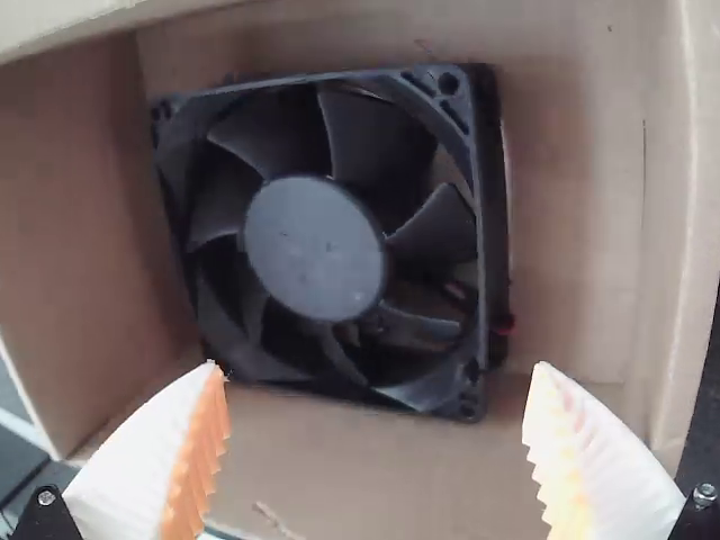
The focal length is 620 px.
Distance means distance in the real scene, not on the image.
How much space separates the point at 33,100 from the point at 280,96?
77 millimetres

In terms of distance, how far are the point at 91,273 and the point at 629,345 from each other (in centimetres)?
17.0

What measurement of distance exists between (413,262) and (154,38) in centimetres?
11.7

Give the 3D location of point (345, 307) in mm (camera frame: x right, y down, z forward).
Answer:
(-6, 7, 175)

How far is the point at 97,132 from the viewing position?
0.18m

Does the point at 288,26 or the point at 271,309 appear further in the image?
the point at 271,309

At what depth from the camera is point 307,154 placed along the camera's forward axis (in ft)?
0.54

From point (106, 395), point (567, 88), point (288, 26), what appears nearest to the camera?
point (567, 88)

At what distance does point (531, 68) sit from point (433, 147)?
3.5 centimetres

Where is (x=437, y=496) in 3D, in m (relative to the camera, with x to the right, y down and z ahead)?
(0.017, 0.054, 0.150)

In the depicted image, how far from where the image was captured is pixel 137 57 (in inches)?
7.45

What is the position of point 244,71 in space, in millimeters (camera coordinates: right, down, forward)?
(-38, -66, 179)

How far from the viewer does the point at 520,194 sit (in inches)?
6.46

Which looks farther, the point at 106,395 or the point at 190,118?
the point at 106,395

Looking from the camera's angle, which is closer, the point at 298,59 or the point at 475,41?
the point at 475,41

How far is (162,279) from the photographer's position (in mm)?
217

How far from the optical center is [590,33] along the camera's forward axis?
136mm

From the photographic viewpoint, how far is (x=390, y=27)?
0.511 ft

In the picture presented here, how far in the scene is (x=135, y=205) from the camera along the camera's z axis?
20.0 cm

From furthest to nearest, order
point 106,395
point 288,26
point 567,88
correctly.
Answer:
point 106,395
point 288,26
point 567,88

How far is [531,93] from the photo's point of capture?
0.493 ft

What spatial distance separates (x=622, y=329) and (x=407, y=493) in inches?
3.09

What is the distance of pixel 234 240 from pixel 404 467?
85 millimetres
